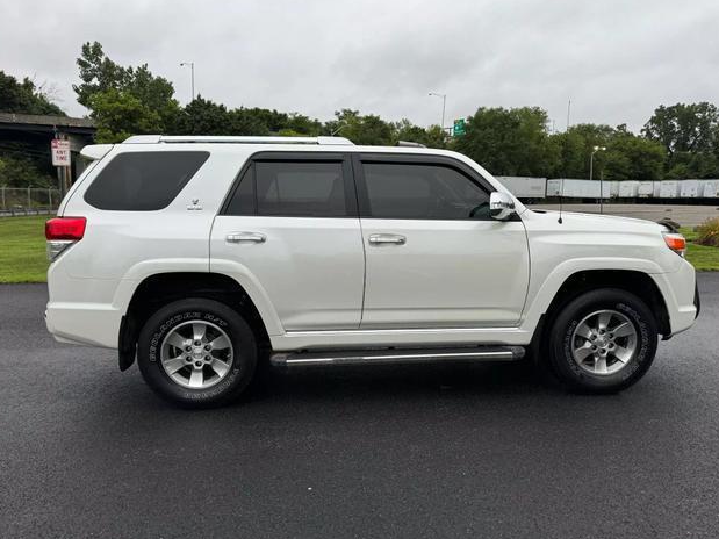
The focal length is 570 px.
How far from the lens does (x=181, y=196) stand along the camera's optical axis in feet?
13.6

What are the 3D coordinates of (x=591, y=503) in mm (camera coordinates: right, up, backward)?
(1217, -1226, -2975)

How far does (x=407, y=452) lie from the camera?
3579mm

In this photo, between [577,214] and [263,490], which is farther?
[577,214]

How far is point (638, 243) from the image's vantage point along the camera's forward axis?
4.44 metres

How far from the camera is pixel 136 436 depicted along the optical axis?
383 centimetres

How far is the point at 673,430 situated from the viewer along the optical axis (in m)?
3.88

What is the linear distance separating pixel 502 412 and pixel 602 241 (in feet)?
5.03

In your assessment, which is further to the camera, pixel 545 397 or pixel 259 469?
pixel 545 397

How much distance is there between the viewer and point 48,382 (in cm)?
489

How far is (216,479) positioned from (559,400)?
2691 millimetres

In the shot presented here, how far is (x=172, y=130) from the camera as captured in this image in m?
53.5

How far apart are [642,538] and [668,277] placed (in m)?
2.44

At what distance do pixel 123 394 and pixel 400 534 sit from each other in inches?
113

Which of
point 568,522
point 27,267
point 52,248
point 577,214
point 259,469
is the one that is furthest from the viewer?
point 27,267

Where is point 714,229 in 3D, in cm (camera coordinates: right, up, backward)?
(998, 113, -1597)

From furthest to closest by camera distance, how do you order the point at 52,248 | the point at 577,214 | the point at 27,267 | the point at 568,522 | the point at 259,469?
the point at 27,267 > the point at 577,214 > the point at 52,248 > the point at 259,469 > the point at 568,522

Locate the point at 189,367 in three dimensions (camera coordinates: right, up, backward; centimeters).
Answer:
(-127, -74, -428)

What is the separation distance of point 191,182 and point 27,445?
205 cm

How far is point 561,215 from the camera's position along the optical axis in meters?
4.58

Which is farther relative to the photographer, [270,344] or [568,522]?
[270,344]

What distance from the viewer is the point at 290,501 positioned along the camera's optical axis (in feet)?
9.89

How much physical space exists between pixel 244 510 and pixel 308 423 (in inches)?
45.2
